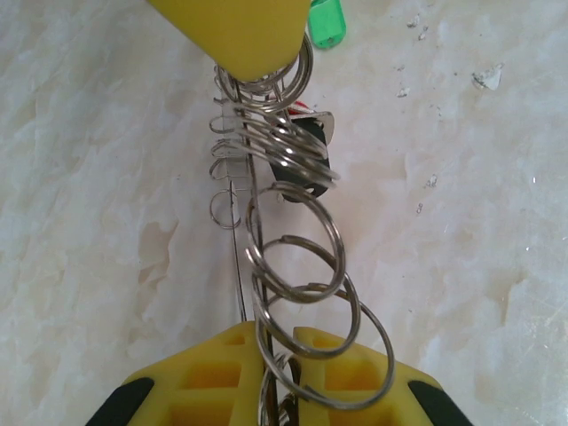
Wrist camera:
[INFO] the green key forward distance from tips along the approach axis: 18.3 centimeters.
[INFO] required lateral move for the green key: Right.
